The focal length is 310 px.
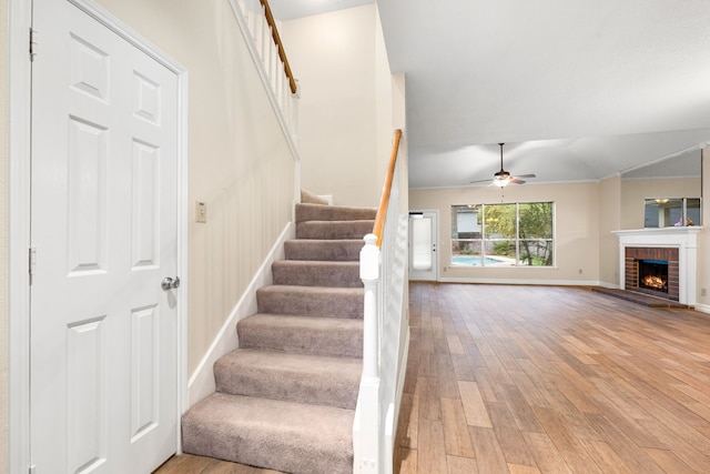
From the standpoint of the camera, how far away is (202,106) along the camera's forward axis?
182cm

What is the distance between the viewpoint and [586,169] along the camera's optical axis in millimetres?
7148

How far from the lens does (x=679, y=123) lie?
13.6 feet

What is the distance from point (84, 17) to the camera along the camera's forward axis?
1.19 meters

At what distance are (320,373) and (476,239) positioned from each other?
294 inches

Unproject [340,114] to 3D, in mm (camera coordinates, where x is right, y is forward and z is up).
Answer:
(-217, 4426, 1769)

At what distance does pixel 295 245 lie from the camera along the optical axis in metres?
2.80

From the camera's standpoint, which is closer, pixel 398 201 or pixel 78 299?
pixel 78 299

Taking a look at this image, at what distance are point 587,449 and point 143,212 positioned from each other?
265 centimetres

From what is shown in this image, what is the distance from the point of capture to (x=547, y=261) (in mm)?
7879

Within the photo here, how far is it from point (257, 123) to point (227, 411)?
6.56 ft

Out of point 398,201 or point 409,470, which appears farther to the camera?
point 398,201

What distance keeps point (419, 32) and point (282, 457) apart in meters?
3.03

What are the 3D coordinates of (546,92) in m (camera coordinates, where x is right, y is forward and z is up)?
(2.14, 3.42, 1.61)

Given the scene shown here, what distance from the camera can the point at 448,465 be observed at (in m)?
1.58

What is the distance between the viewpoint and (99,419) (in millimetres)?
1238

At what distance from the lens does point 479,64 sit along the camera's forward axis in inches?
115

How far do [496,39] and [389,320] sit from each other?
2.47m

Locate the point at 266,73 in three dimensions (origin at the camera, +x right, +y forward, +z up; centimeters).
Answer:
(-73, 254, 136)

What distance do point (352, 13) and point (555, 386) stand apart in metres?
5.11

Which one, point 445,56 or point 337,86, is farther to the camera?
point 337,86

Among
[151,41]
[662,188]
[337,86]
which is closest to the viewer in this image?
[151,41]

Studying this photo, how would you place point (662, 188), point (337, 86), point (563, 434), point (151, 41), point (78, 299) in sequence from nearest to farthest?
point (78, 299), point (151, 41), point (563, 434), point (337, 86), point (662, 188)
